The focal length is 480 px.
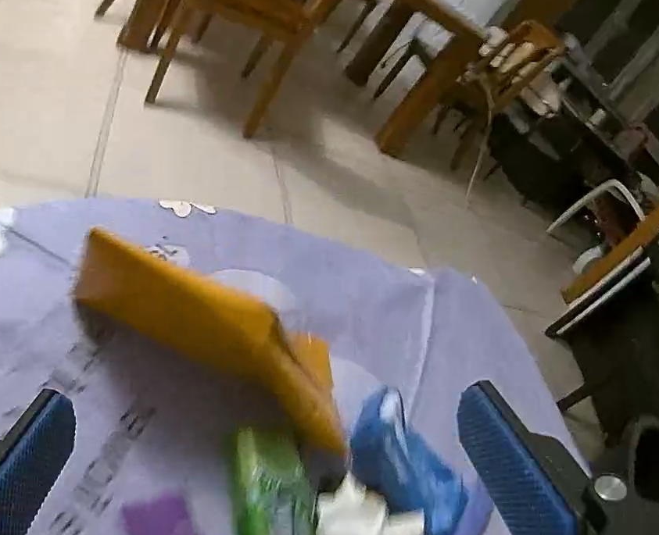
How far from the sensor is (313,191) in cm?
171.0

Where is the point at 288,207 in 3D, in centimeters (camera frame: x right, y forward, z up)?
(-13.4, 156.2, 19.6)

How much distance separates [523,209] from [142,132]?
99.01 inches

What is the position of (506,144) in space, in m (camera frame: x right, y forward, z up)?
(1.195, 2.992, 0.801)

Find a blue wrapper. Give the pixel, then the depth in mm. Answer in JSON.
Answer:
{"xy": [401, 454], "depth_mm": 184}

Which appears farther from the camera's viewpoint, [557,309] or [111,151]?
[557,309]

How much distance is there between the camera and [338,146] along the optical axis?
204.4 cm

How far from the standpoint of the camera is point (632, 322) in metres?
1.969

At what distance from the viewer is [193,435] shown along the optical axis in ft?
0.557

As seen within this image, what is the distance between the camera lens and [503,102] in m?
2.423

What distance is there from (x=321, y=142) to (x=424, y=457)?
188.6 centimetres

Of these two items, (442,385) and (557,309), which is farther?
(557,309)

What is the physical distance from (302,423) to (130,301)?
0.261 feet

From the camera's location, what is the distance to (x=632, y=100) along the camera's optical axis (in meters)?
4.218

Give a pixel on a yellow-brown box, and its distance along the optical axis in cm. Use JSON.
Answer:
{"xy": [198, 322], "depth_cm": 16.5}

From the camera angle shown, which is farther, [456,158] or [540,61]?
[456,158]

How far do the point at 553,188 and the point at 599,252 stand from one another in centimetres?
65.9

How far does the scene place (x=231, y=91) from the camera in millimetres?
1835

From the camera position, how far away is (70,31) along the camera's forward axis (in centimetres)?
149.0

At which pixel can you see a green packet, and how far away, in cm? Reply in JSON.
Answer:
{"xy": [277, 525], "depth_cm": 15.1}
